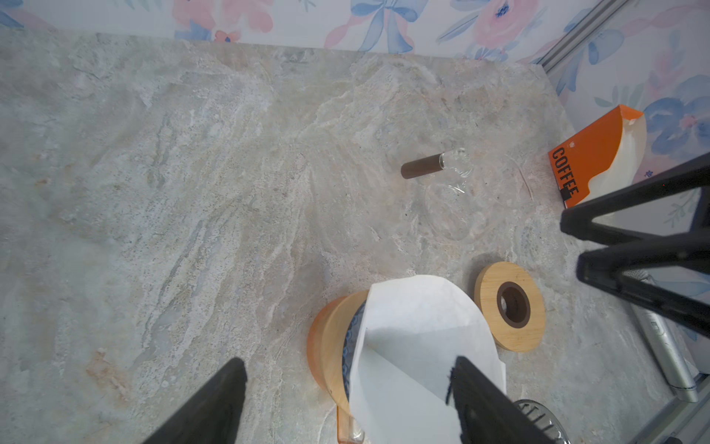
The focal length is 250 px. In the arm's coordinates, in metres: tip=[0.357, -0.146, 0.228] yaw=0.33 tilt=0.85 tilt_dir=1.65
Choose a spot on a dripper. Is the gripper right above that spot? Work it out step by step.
Dripper: pixel (333, 346)
Where the gripper would land: (296, 340)
Offset right in the picture ≈ 0.021 m
Offset up in the picture ≈ -0.001 m
Picture right, in the arm's axes = (cos(yaw), sin(yaw)) = (cos(0.33), sin(0.33)) = (0.946, 0.324)
Picture up, in the arm's axes = (-sin(yaw), cos(yaw)) = (-0.324, 0.946)
Move = offset right · picture right + offset up · picture up = 0.021 · (0.946, 0.324) + (-0.001) · (-0.324, 0.946) = (0.020, 0.006) m
Goal = tip + move = (0.357, -0.146) + (0.020, 0.006) = (0.377, -0.140) m
Distance to move = √(0.020² + 0.006²) = 0.021 m
Lined up (within 0.02 m)? 0.021 ≥ 0.02, so no
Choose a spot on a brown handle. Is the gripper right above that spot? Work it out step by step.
Brown handle: pixel (422, 169)
Where the gripper would land: (296, 340)
Offset right in the picture ≈ 0.152 m
Offset up in the picture ≈ 0.201 m
Picture right, in the arm's axes = (cos(yaw), sin(yaw)) = (cos(0.33), sin(0.33)) = (0.946, 0.324)
Picture up, in the arm's axes = (-sin(yaw), cos(yaw)) = (-0.324, 0.946)
Move = offset right · picture right + offset up · picture up = 0.152 · (0.946, 0.324) + 0.201 · (-0.324, 0.946) = (0.079, 0.239) m
Goal = tip + move = (0.357, -0.146) + (0.079, 0.239) = (0.436, 0.093) m
Distance to move = √(0.079² + 0.239²) = 0.252 m
Lined up (within 0.02 m)? 0.252 ≥ 0.02, so no
